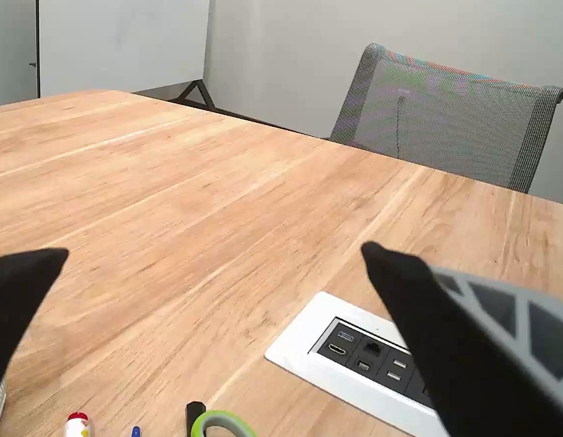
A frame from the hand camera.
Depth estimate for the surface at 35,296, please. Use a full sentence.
The distance between the lens and the surface at 35,296 is 0.10 metres.
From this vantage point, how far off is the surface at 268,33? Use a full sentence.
The depth of the surface at 268,33 is 2.76 metres.
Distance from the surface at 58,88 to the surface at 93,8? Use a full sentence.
The direct distance between the surface at 93,8 and the surface at 58,88 works out to 0.43 metres.
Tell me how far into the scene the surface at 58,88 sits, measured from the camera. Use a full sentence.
The distance between the lens and the surface at 58,88 is 2.13 metres.
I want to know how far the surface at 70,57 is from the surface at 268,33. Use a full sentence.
Taking depth into account, the surface at 70,57 and the surface at 268,33 are 1.20 metres apart.
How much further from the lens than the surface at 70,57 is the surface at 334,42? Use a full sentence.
The offset in depth of the surface at 334,42 relative to the surface at 70,57 is 0.46 metres.
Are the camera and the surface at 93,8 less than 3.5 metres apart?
Yes
